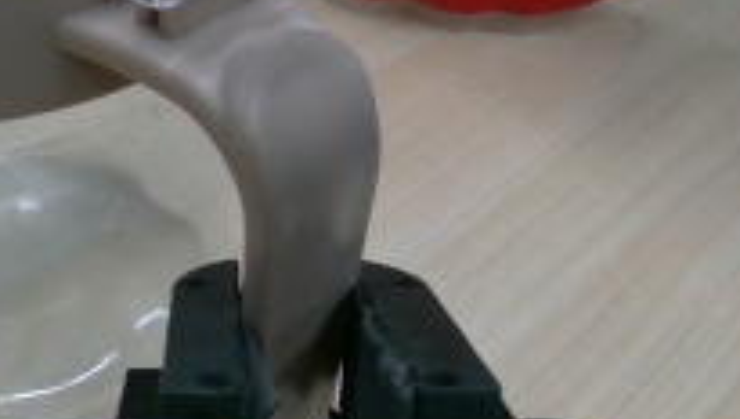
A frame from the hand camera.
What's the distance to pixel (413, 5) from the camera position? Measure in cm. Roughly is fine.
27

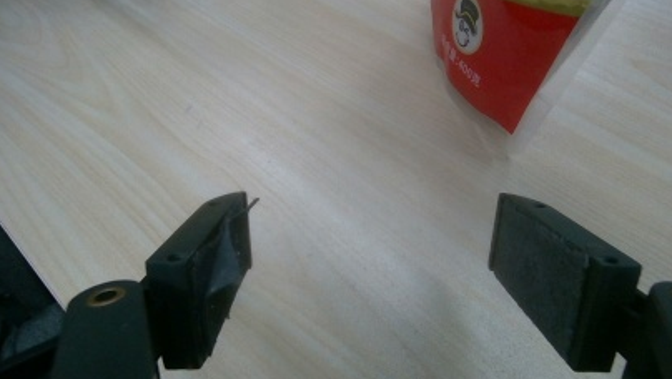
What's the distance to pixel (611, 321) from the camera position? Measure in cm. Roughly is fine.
7

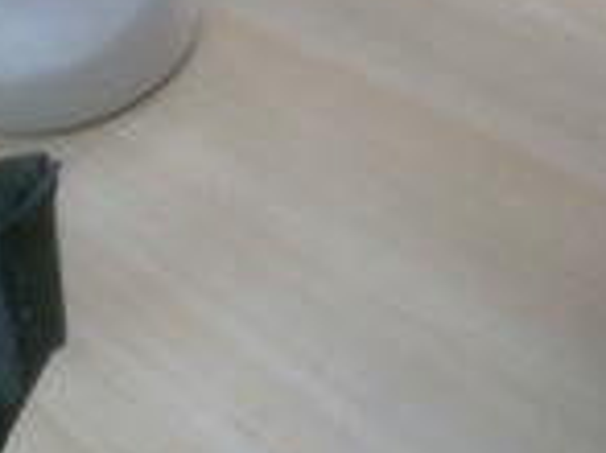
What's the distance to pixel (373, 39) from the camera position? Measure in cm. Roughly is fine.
25

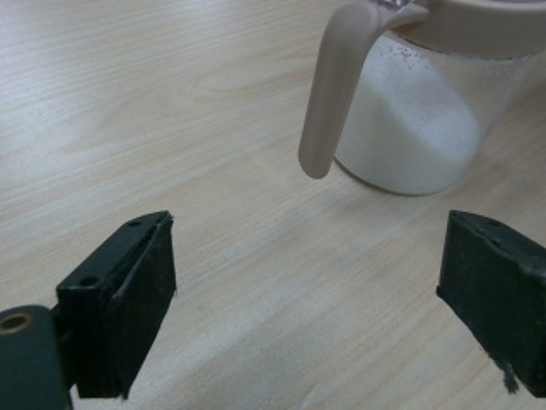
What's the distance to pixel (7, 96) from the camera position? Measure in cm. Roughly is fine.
21

